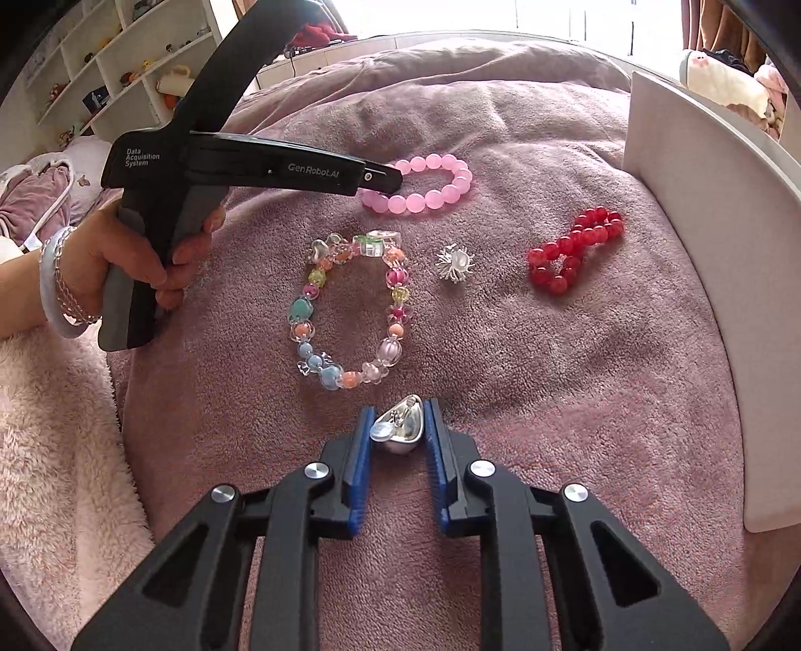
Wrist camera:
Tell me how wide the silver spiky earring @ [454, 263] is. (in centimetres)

approximately 1.8 centimetres

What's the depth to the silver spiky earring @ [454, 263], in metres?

approximately 0.145 metres

